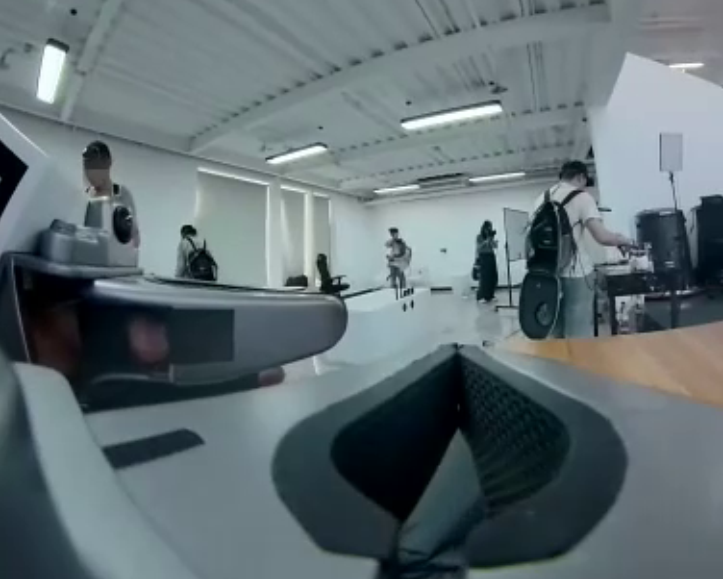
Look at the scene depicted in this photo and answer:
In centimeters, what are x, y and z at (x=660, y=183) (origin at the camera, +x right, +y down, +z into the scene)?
(348.3, -106.0, 207.1)

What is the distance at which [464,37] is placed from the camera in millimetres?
1644

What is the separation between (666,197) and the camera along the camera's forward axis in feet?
6.775

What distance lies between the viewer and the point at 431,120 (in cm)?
278.5

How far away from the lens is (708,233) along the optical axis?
1.668m

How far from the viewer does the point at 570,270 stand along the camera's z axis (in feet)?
5.004

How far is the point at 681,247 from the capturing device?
6.236 feet

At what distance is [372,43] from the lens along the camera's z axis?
6.505 feet

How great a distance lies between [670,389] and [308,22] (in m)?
2.969

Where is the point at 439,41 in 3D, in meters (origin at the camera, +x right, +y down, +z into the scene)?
(0.517, -2.029, 1.775)

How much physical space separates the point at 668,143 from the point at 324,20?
11.205ft

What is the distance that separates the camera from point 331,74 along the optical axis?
97.00 inches

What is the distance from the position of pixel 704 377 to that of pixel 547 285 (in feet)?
4.327

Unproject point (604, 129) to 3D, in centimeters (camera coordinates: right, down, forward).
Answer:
(278.3, -177.4, 221.6)

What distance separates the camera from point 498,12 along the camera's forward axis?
4.456ft
